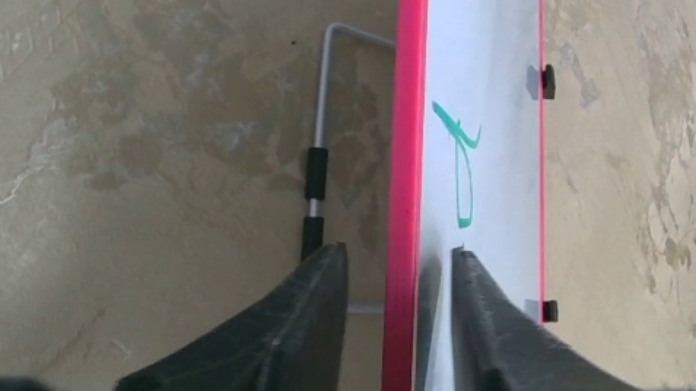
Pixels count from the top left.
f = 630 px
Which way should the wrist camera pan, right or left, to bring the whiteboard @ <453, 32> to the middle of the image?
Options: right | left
right
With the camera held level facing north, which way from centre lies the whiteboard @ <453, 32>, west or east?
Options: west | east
east
